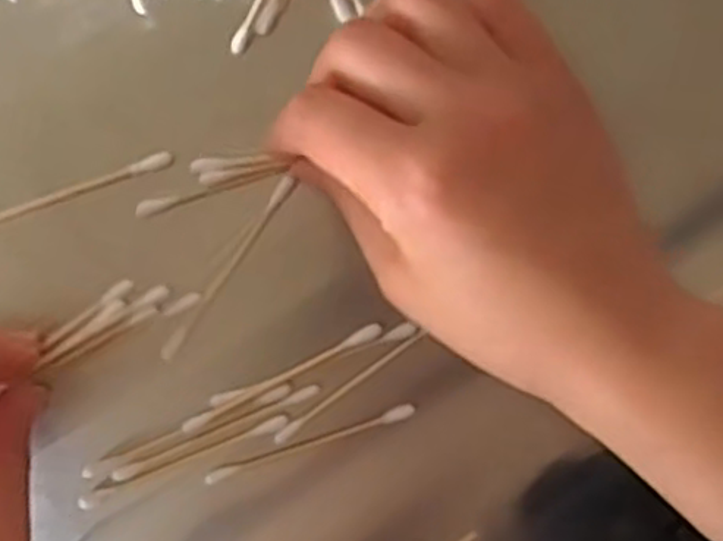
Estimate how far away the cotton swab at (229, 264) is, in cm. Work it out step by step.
Edges: (293, 176), (163, 360)
Actual span ~ 7.4 cm
Apparent span = sqrt((293 - 163)**2 + (360 - 176)**2) = 225 px
Focal length ~ 930 px
Depth = focal length * actual span / apparent span = 930 * 7.4 / 225 = 30.6 cm
